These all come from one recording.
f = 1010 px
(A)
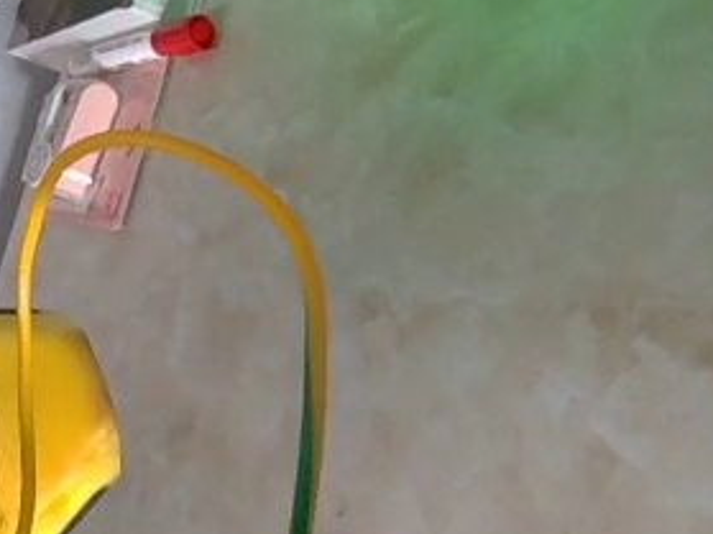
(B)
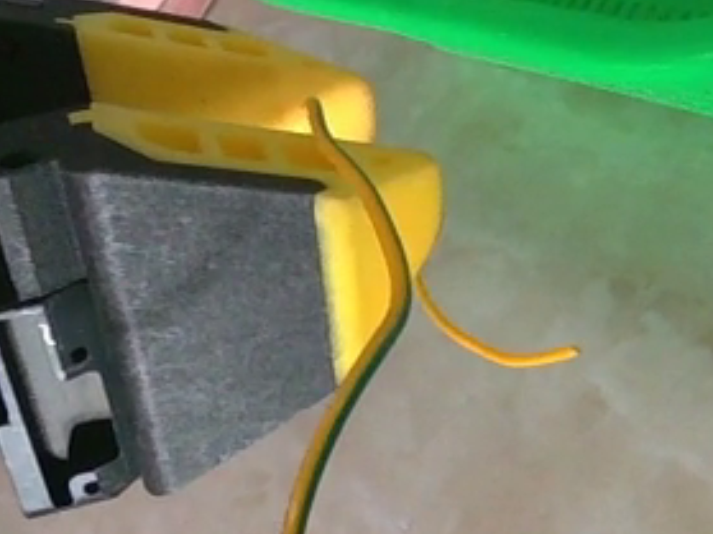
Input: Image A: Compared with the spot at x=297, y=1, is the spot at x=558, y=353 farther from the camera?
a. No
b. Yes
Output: a.
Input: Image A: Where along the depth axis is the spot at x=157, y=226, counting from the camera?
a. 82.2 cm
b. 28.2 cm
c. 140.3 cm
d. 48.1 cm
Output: d.
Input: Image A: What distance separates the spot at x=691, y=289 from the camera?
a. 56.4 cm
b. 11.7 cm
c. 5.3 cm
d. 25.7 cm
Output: d.
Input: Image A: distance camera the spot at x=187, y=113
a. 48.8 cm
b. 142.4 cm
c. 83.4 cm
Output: a.
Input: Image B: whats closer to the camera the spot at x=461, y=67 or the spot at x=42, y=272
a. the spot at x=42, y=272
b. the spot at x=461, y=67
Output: a.
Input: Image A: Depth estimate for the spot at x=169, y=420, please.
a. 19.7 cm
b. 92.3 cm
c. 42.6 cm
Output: c.
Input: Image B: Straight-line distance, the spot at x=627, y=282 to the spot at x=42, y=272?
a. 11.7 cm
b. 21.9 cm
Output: b.
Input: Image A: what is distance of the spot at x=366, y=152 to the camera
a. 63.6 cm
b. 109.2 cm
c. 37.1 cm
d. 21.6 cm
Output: c.
